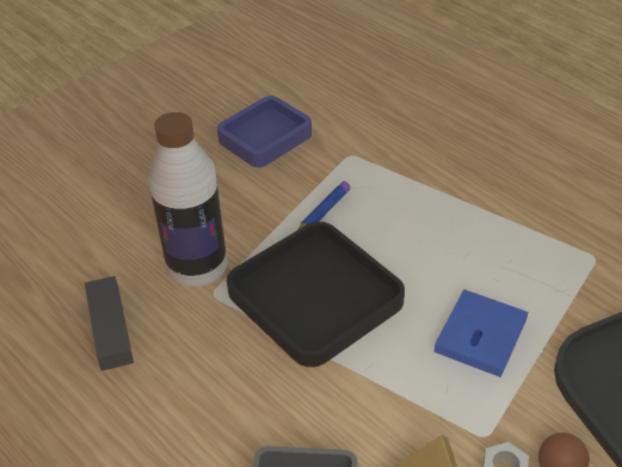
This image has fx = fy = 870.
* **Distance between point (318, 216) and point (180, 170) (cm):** 17.9
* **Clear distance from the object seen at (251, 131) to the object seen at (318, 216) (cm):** 8.0
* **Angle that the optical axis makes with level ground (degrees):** 45
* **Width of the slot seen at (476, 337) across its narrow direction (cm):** 0.7
